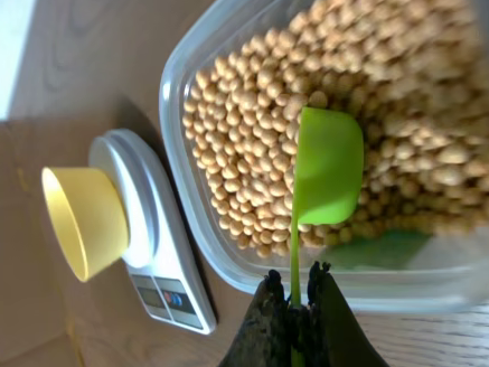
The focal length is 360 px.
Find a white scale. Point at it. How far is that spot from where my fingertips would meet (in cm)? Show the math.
Where the fingertips would meet: at (285, 309), depth ≈ 9.5 cm
White scale: at (159, 257), depth ≈ 36.2 cm
Ahead = object depth − fingertip depth = 36.2 − 9.5 = 26.7 cm
Right of the fingertips ≈ -12.6 cm
Down from the fingertips ≈ 4.7 cm
Total distance = √(ahead² + right² + down²) = √(26.7² + (-12.6)² + 4.7²) = 29.9 cm
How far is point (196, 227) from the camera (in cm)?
18.4
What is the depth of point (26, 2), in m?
0.539
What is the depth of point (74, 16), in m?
0.436
